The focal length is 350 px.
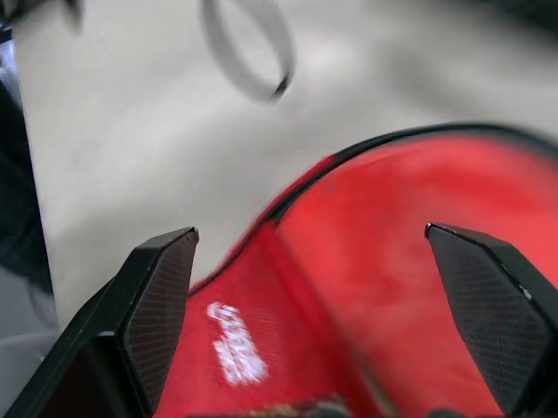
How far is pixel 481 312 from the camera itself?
7.9cm

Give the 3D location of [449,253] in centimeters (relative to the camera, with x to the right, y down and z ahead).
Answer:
(4.6, 1.2, 9.4)

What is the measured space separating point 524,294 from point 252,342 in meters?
0.139

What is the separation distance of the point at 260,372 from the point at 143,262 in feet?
0.405

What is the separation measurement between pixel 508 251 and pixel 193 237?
8.2 cm

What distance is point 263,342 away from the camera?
0.590 feet

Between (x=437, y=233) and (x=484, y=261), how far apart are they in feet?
0.083

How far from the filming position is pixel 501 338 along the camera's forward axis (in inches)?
2.83

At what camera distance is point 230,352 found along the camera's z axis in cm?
17.8

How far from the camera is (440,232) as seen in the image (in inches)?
3.97

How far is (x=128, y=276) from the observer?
7.0 cm

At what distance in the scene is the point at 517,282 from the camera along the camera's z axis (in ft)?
0.224

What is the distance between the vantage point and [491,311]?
7.5cm

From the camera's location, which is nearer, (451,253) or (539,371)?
(539,371)

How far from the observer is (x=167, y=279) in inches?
3.08

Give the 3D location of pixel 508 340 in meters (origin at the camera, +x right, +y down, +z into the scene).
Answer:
(0.046, 0.026, 0.070)

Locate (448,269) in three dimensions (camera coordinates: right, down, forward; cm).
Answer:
(4.6, 1.7, 9.5)
